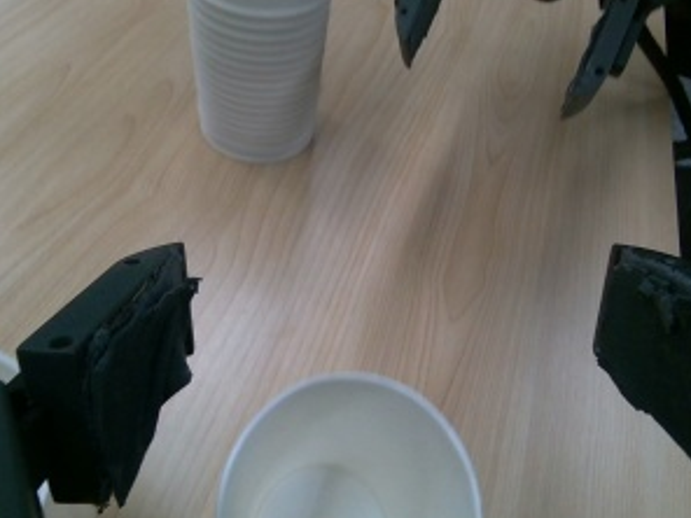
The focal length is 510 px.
Estimate the camera's range to point (220,302). Report lengths in centimetres.
Roughly 25.0 cm.
Distance from point (220,302) to point (85,458) (centimetres)?
Roughly 18.5 cm.
Is point (260,190) nearer the camera than point (173,465) is? (Y/N)
N.
Depth check: which is nearer the camera, point (85,458) or point (295,108)?
Point (85,458).
